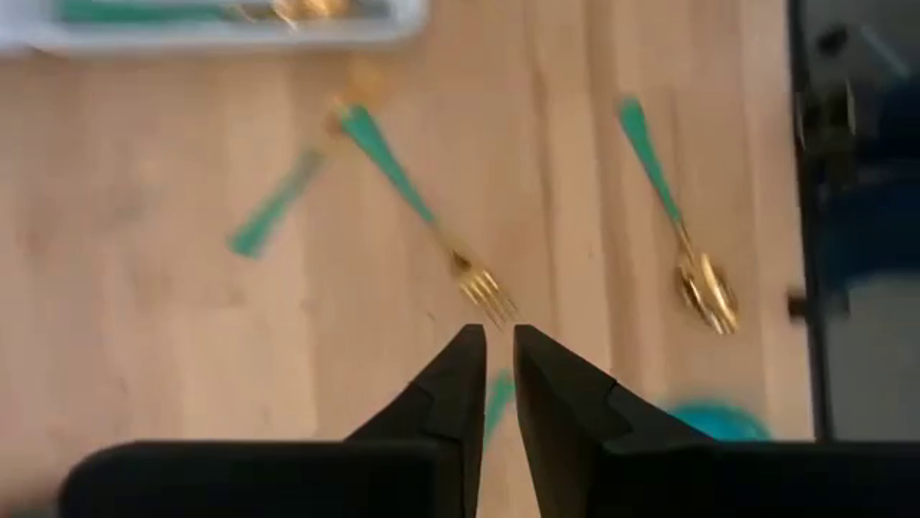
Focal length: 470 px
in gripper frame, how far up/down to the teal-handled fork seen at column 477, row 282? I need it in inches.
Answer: 3.3 in down
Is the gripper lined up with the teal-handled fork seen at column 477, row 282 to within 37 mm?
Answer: No
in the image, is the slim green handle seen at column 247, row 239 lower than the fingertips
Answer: No
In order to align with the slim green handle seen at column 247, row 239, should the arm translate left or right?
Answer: Left
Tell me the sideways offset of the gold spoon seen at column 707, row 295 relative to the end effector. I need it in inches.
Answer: 7.6 in right
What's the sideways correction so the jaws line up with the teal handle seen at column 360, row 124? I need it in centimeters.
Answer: 8.9 cm left
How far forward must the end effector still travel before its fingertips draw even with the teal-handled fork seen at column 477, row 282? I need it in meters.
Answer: 0.242 m
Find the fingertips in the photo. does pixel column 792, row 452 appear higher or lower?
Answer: Lower
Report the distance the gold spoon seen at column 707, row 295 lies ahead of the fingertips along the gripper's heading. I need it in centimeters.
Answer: 25.8 cm
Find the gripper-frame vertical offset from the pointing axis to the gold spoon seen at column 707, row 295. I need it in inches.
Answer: 4.0 in down
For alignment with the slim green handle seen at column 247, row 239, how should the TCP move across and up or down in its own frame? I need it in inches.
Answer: 6.7 in left, then 1.7 in down
